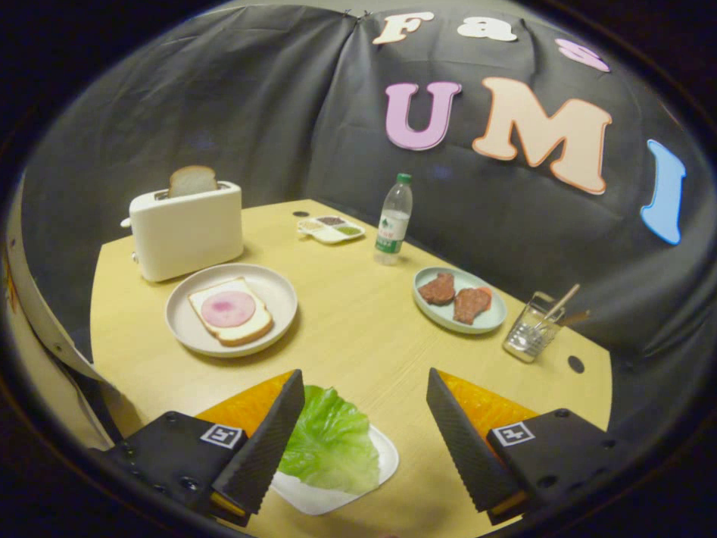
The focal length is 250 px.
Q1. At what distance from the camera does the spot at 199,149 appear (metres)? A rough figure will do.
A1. I'd say 0.60 metres.

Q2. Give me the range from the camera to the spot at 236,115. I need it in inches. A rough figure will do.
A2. 24 inches, roughly.

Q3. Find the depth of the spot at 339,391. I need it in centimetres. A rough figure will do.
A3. 24 centimetres, roughly.

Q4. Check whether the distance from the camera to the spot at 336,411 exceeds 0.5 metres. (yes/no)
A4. no

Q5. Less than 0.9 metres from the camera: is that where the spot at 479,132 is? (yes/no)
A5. yes

